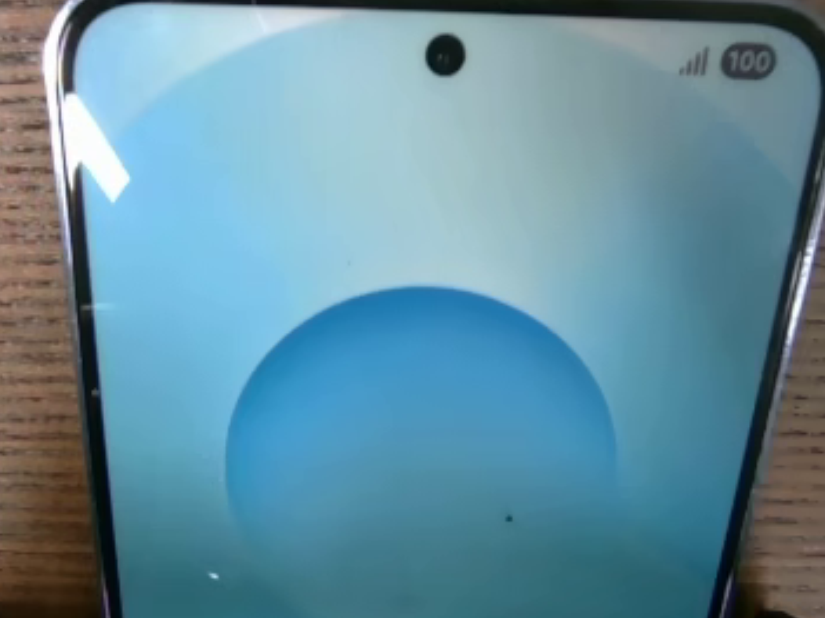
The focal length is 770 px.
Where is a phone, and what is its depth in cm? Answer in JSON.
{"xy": [443, 200], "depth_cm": 7.5}
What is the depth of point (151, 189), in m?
0.076
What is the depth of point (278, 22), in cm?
7.1
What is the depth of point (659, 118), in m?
0.073
